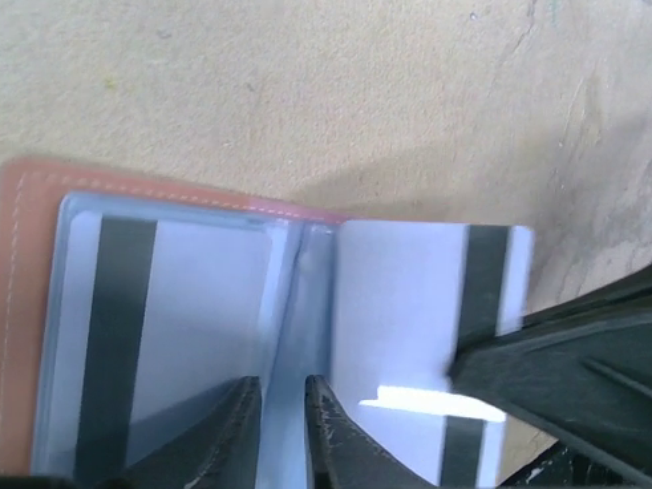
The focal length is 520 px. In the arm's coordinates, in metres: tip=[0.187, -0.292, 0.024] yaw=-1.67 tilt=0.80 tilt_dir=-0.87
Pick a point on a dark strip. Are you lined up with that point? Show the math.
Dark strip: pixel (125, 247)
Going straight down, the gripper lands at: (262, 373)
Offset right in the picture ≈ -0.038 m
Offset up in the picture ≈ 0.042 m
Picture right, in the arm's axes = (cos(yaw), sin(yaw)) = (cos(-1.67), sin(-1.67)) = (-0.099, -0.995)
Picture up, in the arm's axes = (-sin(yaw), cos(yaw)) = (0.995, -0.099)
Move = offset right × picture right + offset up × picture up = -0.038 × (-0.099, -0.995) + 0.042 × (0.995, -0.099) = (0.046, 0.034) m
Goal = tip + move = (0.187, -0.292) + (0.046, 0.034) = (0.233, -0.258) m
Distance to move = √(0.046² + 0.034²) = 0.057 m
Lined up (within 0.02 m)? 0.057 ≥ 0.02, so no
